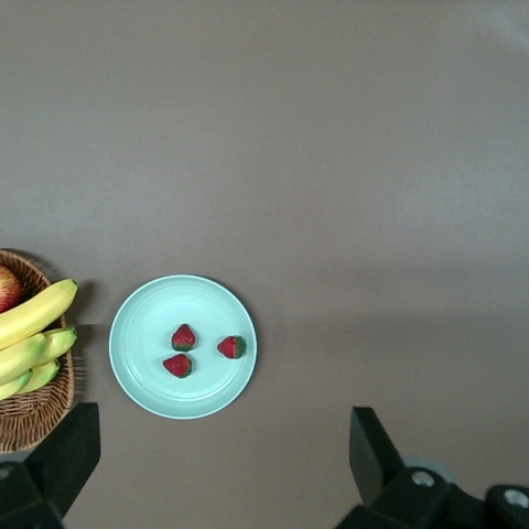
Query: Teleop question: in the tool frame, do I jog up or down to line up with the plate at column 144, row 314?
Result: Move down.
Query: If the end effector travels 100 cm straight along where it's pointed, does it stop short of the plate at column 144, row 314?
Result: no
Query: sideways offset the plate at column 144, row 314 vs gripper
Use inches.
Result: About 5.4 in to the left.
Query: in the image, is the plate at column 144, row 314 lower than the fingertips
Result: No.
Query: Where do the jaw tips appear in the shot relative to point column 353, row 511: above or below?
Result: In the shot, the jaw tips are above point column 353, row 511.
